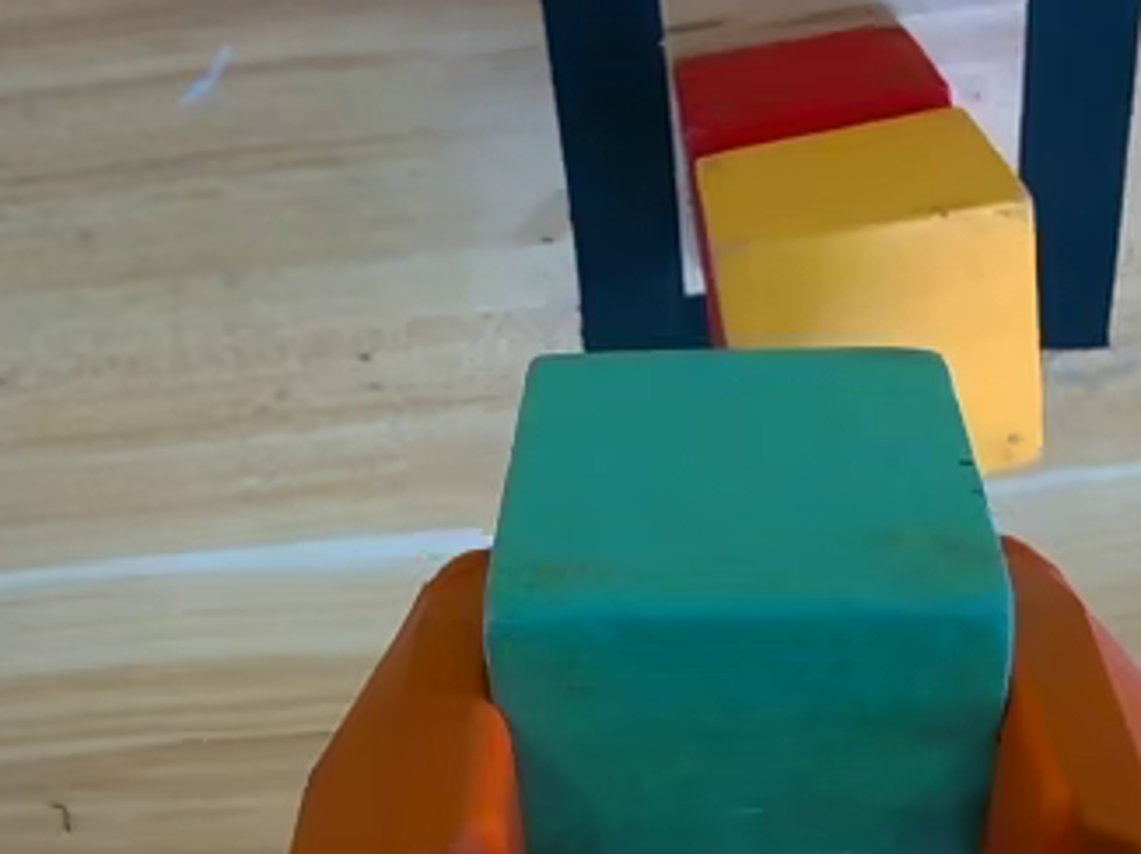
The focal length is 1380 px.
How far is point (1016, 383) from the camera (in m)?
0.183
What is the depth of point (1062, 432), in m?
0.279
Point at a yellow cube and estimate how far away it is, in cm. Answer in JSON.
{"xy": [873, 229], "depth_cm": 17.2}
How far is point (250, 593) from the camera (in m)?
0.294
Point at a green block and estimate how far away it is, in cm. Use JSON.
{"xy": [747, 579], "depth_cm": 10.9}
